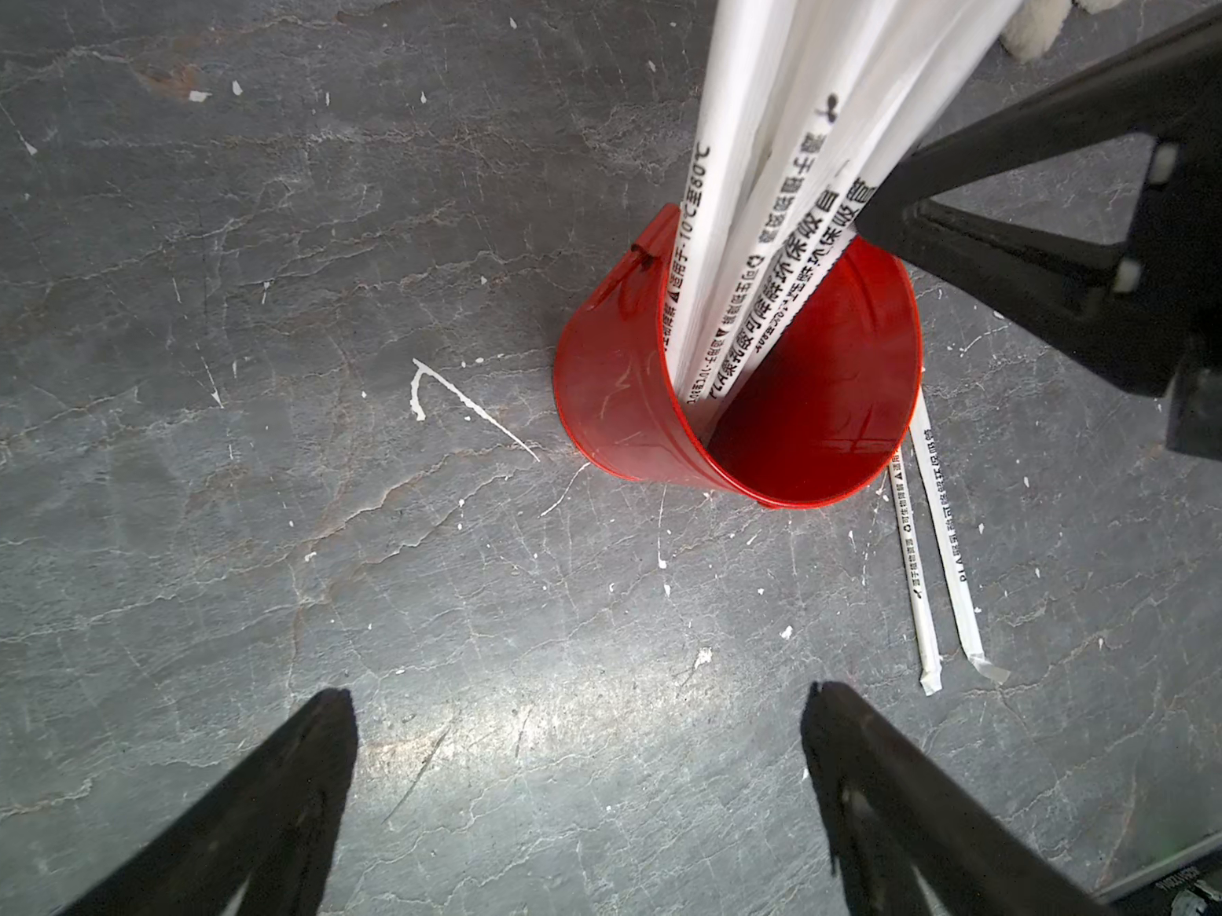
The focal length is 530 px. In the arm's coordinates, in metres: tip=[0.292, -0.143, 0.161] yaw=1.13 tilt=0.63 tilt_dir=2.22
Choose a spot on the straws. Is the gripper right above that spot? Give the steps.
Straws: at (792, 137)
Spot straight below the gripper: (475, 574)
Offset right in the image ≈ 0.040 m
Offset up in the image ≈ 0.103 m
Image right, in the arm's axes = (cos(yaw), sin(yaw)) = (cos(1.13), sin(1.13)) = (0.427, 0.904)
Image up, in the arm's axes = (-sin(yaw), cos(yaw)) = (-0.904, 0.427)
Move = offset right * image right + offset up * image up = 0.040 * (0.427, 0.904) + 0.103 * (-0.904, 0.427) = (-0.076, 0.080) m
New position = tip + move = (0.292, -0.143) + (-0.076, 0.080) = (0.216, -0.063) m
Distance to move = sqrt((-0.076)^2 + 0.080^2) = 0.110 m
Lined up (within 0.02 m)? 0.110 >= 0.02, so no
